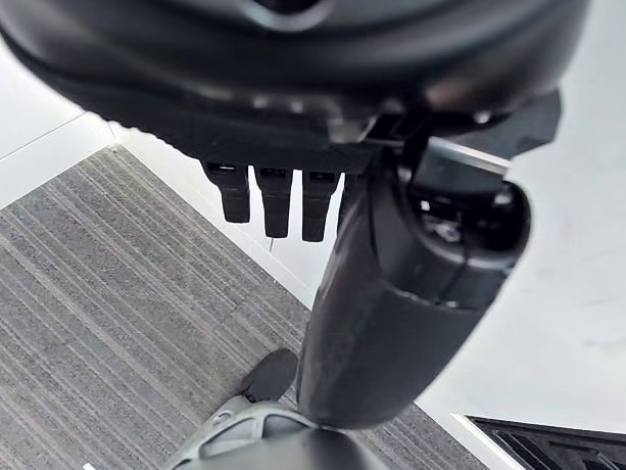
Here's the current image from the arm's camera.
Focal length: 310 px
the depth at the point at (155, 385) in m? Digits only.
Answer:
0.556
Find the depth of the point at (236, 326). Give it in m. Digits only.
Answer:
0.626
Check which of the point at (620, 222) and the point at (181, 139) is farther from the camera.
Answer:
point at (620, 222)
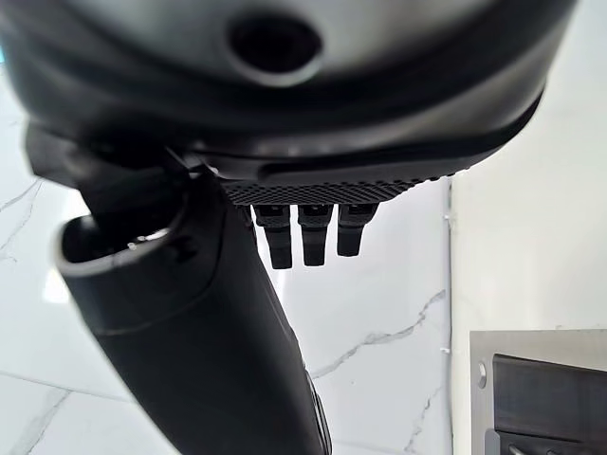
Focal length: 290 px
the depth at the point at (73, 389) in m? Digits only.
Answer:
0.435
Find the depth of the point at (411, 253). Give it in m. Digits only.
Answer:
0.509
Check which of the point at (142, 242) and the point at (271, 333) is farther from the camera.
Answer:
point at (271, 333)
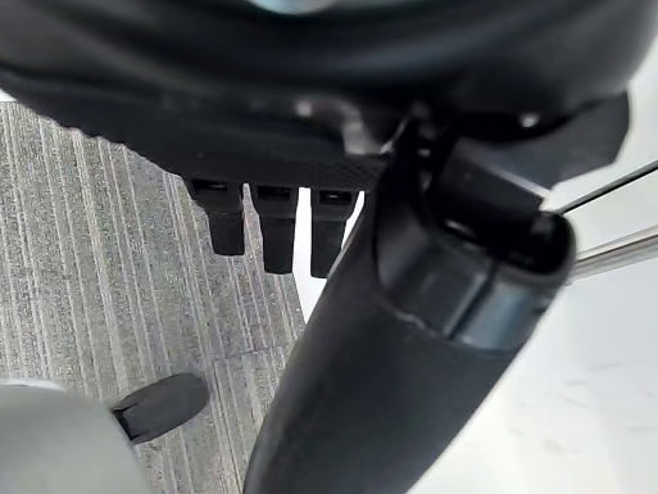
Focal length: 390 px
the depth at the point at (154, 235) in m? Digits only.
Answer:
0.623
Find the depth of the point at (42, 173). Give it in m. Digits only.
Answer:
0.599
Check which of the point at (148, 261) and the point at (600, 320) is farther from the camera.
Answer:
point at (148, 261)
